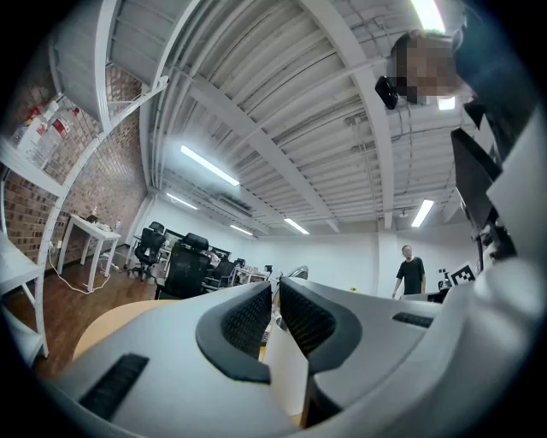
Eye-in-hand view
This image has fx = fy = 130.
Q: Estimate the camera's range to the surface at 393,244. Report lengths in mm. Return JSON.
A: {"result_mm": 2623}
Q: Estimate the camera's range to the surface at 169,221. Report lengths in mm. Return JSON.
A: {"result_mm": 3650}
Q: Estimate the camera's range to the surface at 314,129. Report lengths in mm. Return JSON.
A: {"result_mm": 1553}
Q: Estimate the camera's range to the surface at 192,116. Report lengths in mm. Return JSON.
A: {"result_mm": 1552}
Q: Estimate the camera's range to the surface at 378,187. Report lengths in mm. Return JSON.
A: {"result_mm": 2195}
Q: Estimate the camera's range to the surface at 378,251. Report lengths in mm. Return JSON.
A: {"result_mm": 2935}
